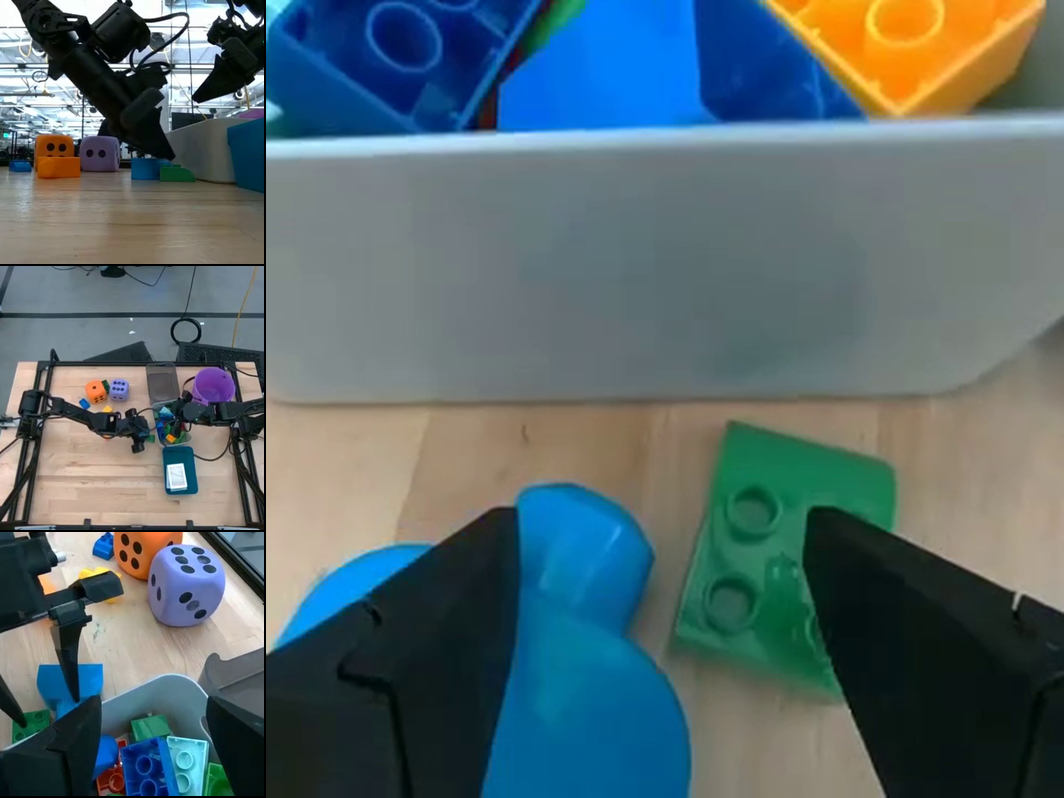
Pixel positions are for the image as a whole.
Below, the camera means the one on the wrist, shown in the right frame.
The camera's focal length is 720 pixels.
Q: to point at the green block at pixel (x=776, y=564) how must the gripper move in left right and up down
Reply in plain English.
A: Shift 20 millimetres right and 9 millimetres down.
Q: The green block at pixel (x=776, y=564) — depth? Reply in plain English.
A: I'd say 118 millimetres.
